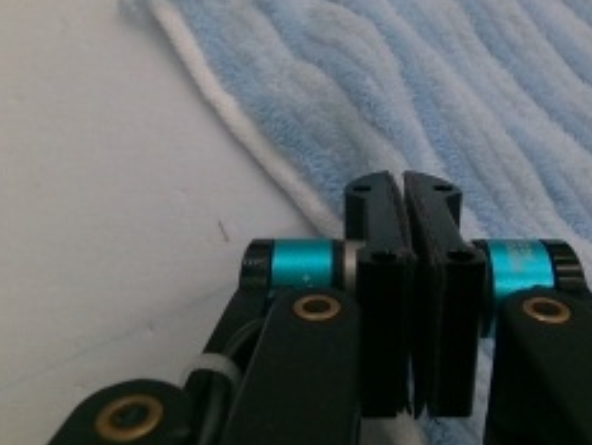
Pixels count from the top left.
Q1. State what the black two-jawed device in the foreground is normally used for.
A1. It is normally used for grasping and holding objects.

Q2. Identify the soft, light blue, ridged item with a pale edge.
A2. It is a towel.

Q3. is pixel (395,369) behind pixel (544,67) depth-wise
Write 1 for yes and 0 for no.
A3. 0

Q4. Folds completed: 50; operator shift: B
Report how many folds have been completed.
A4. 50 folds have been completed.

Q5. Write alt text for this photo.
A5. A black robotic gripper with its jaws nearly closed is held above a striped cloth on a white surface.

